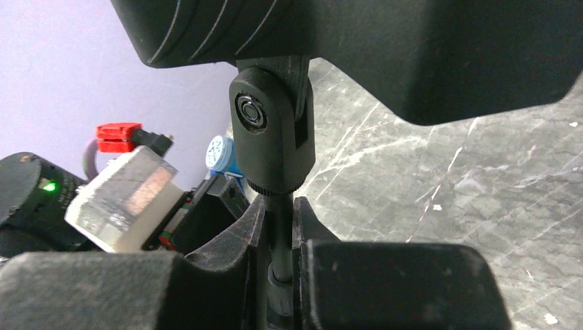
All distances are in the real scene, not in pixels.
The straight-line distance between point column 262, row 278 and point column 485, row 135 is 10.3 inches.
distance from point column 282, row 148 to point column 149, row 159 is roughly 3.7 inches
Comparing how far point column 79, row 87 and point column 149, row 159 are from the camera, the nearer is point column 149, row 159.
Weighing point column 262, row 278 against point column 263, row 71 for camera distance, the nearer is point column 263, row 71.
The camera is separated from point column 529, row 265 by 8.8 inches.
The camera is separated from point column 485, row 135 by 10.7 inches.
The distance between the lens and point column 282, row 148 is 3.6 inches.
